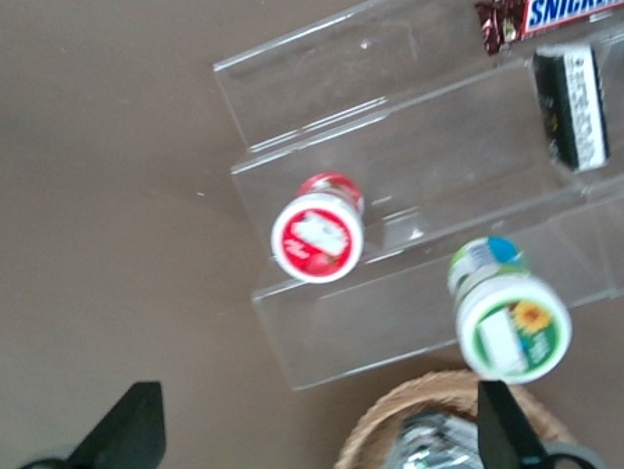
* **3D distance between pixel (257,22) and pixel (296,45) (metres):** 0.04
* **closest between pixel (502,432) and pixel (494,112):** pixel (502,432)
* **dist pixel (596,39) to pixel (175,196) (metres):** 0.40
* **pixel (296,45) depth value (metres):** 0.46
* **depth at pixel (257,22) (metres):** 0.46
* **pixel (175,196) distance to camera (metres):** 0.52
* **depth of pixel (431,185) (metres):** 0.48
